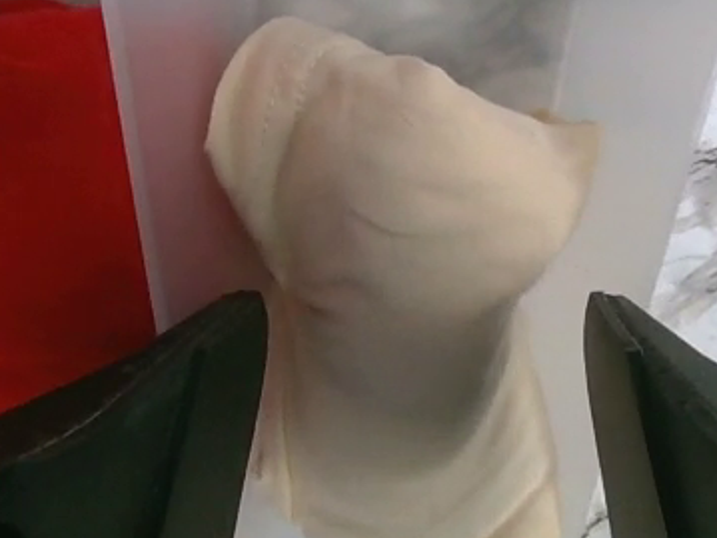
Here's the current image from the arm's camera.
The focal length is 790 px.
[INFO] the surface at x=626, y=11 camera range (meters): 0.172
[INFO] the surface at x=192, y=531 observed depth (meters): 0.114
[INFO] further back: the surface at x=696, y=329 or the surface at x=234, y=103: surface at x=696, y=329
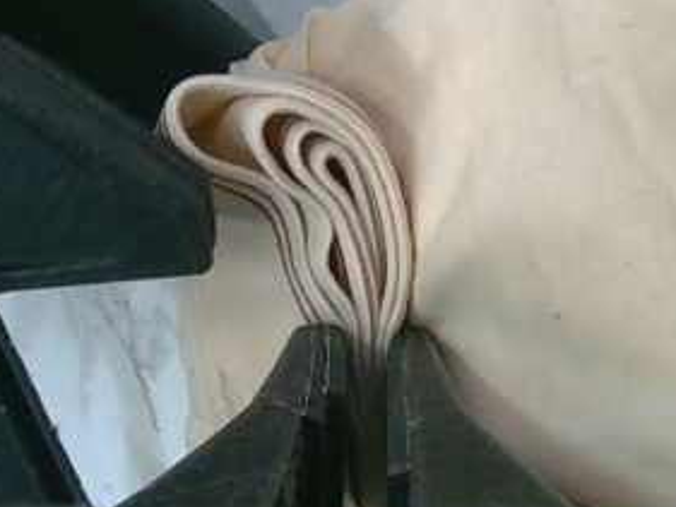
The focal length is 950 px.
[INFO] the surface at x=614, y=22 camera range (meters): 0.121
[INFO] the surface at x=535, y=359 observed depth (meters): 0.131
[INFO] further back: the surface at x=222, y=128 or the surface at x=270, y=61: surface at x=270, y=61
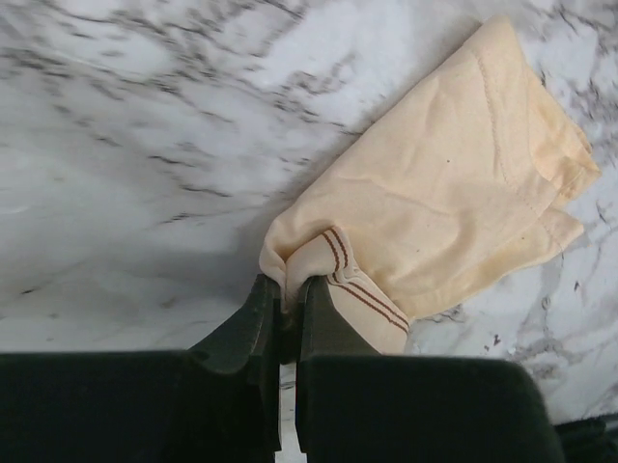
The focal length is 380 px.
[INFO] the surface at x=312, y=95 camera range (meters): 0.139
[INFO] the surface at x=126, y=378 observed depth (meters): 0.032
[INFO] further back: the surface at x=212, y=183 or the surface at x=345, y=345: surface at x=212, y=183
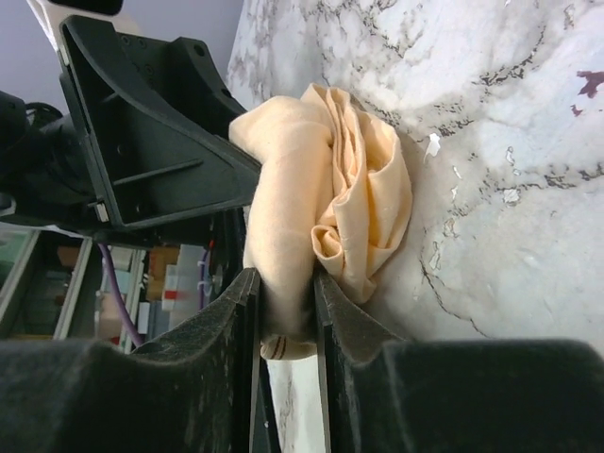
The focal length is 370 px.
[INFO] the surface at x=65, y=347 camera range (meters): 0.036
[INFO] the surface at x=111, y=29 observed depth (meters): 0.174
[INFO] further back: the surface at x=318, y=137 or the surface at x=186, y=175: surface at x=186, y=175
